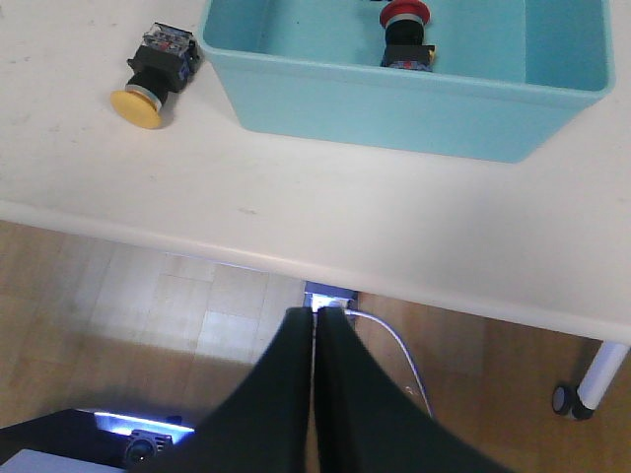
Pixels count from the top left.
camera depth of the spot at pixel 71,185: 36.3 centimetres
measured depth of the spot at pixel 298,351: 9.0 centimetres
proximity winner the spot at pixel 546,311 vs the spot at pixel 455,39: the spot at pixel 546,311
the spot at pixel 217,93 depth estimate: 39.3 centimetres
camera-nearest of the spot at pixel 321,43 and the spot at pixel 503,390: the spot at pixel 321,43
the spot at pixel 546,311 ↔ the spot at pixel 321,43 distance: 26.7 centimetres
spatial distance the spot at pixel 71,185 to the spot at pixel 503,390: 97.0 centimetres
